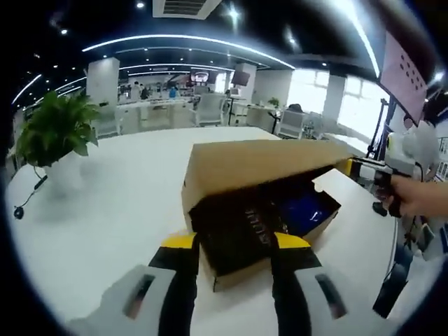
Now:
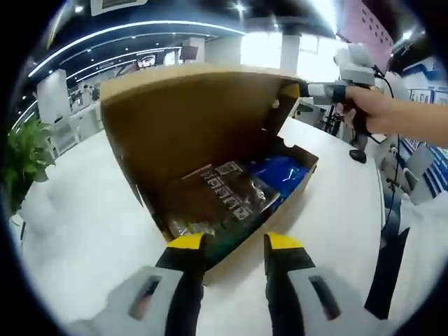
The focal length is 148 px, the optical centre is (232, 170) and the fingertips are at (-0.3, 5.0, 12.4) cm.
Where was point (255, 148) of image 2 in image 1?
[291, 187]
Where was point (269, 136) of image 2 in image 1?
[306, 180]
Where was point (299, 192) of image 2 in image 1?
[319, 232]
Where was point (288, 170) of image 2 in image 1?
[312, 211]
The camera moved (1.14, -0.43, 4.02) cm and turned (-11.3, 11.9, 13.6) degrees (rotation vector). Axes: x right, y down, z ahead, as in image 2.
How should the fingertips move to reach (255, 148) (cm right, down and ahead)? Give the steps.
Match in image 1: (291, 187)
Lens distortion: small
Without the rotation = (291, 187) rotated by (11.3, -11.9, -13.6) degrees = (257, 148)
Shift in x = 257 - 255 = 2 px, too small to triangulate
Depth by eye ≈ 34.0 cm
Right of the camera ≈ 5.5 cm
Down from the camera ≈ -5.3 cm
Offset = (right, down, depth) - fingertips = (5.5, -5.3, 34.0) - (-0.3, 5.0, 12.4) = (5.8, -10.3, 21.6) cm
Would closing now pinch that exact spot? no
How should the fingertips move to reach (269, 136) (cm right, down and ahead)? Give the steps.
Match in image 1: (306, 180)
Lens distortion: small
Without the rotation = (306, 180) rotated by (11.3, -11.9, -13.6) degrees = (269, 138)
Shift in y = 138 - 136 = 2 px, too small to triangulate
Depth by eye ≈ 32.7 cm
Right of the camera ≈ 8.5 cm
Down from the camera ≈ -7.9 cm
Offset = (right, down, depth) - fingertips = (8.5, -7.9, 32.7) - (-0.3, 5.0, 12.4) = (8.8, -12.9, 20.3) cm
Would closing now pinch that exact spot? no
